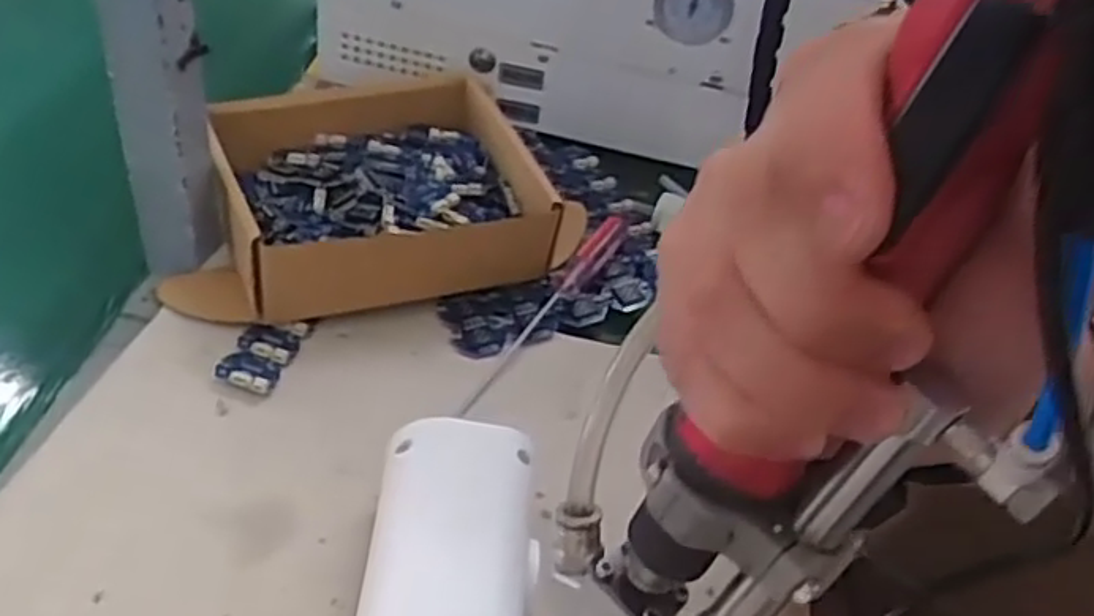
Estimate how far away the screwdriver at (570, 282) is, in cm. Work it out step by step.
Edges: (626, 225), (455, 415)
Actual size across the view ≈ 14.1 cm
Apparent size = √((626 − 455)² + (415 − 225)²) = 256 px
Focal length ≈ 940 px
Distance = focal length × actual size / apparent size = 940 × 14.1 / 256 = 51.8 cm
